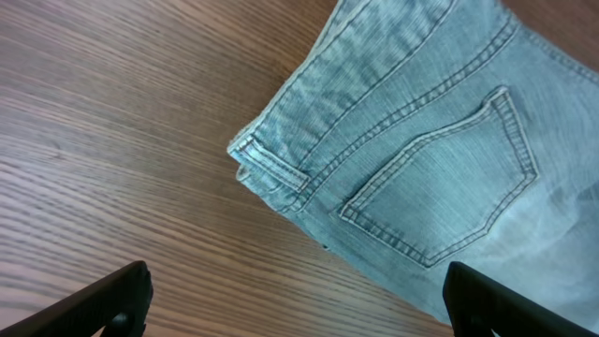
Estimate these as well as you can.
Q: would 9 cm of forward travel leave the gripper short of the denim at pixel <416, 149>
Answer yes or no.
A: yes
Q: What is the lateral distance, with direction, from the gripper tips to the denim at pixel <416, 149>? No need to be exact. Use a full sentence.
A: The off-center distance of the denim at pixel <416, 149> from the gripper centerline is 8 cm right.
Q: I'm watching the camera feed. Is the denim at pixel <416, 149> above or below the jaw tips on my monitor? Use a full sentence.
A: In the photo, the denim at pixel <416, 149> is above the jaw tips.
